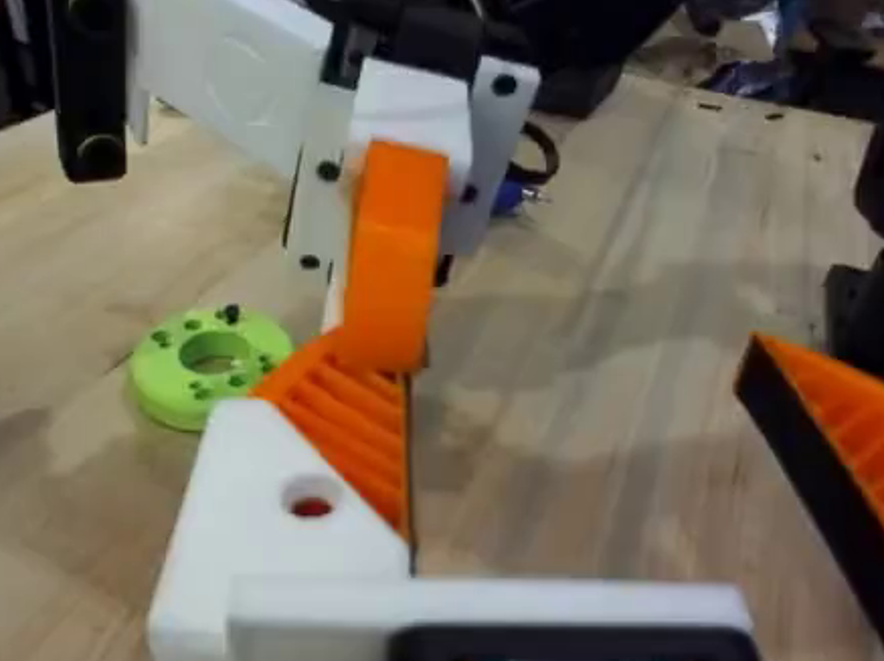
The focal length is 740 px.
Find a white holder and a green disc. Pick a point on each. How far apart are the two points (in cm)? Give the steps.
White holder: at (439, 120), depth ≈ 19.4 cm
Green disc: at (211, 364), depth ≈ 42.4 cm
Gap in the image plane ≈ 14.4 cm
Depth gap = 42.4 − 19.4 = 23.0 cm
Distance = √(gap in the image plane² + depth gap²) = √(14.4² + 23.0²) = 27.1 cm
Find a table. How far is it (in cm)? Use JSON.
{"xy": [632, 294], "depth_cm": 52.1}
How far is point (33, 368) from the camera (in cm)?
41.6
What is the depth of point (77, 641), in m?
0.291
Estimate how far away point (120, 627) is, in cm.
29.7
